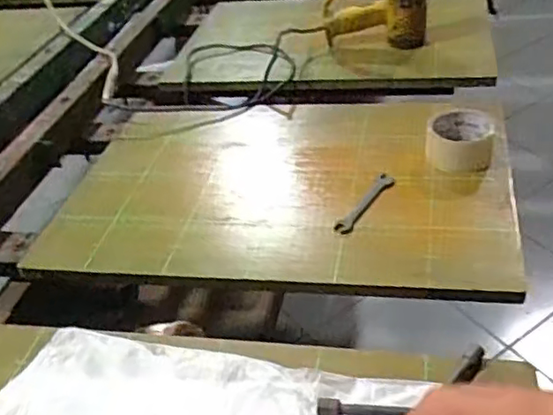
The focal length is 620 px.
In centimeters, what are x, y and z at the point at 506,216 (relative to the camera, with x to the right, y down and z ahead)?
(27.1, 1.1, 71.9)

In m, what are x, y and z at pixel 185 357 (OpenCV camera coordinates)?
(-0.089, 0.147, 0.614)

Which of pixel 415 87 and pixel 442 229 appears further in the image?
pixel 415 87

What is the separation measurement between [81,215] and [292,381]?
0.417 m

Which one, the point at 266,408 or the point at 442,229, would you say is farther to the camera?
the point at 442,229

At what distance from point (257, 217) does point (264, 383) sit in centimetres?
26.3

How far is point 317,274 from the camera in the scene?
0.689m

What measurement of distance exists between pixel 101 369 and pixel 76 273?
0.175 meters

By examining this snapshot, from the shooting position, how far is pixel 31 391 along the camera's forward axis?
58.9 centimetres

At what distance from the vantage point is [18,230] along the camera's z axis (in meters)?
0.858

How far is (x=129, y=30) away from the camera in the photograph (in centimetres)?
134.6

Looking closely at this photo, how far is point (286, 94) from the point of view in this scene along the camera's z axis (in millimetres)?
1053

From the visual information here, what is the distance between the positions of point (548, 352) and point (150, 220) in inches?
53.80

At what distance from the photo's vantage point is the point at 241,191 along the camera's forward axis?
84.3cm

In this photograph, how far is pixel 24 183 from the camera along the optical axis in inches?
35.69

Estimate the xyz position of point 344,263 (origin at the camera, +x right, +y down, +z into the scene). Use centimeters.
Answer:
(7.6, 6.3, 69.1)

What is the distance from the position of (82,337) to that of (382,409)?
31.3cm

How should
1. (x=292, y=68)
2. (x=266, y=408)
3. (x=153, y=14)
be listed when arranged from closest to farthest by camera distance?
(x=266, y=408), (x=292, y=68), (x=153, y=14)

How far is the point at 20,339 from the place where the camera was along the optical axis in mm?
659

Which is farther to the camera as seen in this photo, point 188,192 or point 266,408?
point 188,192

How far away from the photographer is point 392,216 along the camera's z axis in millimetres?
749

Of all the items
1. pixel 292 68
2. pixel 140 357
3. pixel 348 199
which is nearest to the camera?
pixel 140 357

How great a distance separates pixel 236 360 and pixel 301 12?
0.978 metres
